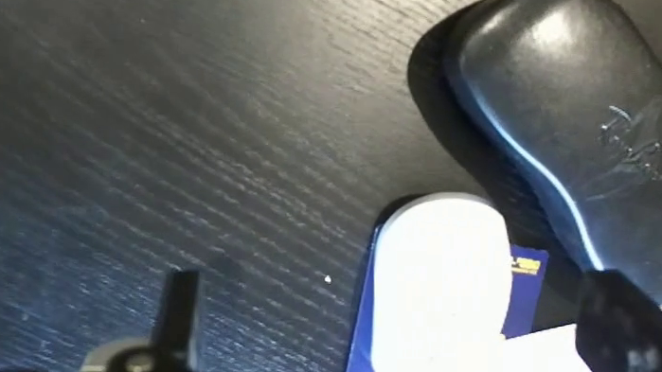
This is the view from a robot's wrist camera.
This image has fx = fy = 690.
Compute the depth of the spot at pixel [215, 168] in camera coordinates.
A. 61cm B. 17cm C. 32cm
-> C.
Guess how far the spot at pixel [573, 354] is from the lens.
A. 38cm B. 18cm C. 26cm
-> A.
I'd like the distance from the camera to the spot at pixel [487, 163].
A. 65cm B. 119cm C. 217cm D. 35cm
-> D.
Estimate the distance that separates the spot at pixel [2, 243] and the spot at pixel [239, 8].
A. 15cm B. 26cm
-> A.
The spot at pixel [239, 8]: less than 50cm from camera?
A. Yes B. No
-> A.
So how far is the spot at pixel [487, 163] from the spot at pixel [502, 76]?
A. 13cm B. 3cm C. 6cm
-> C.
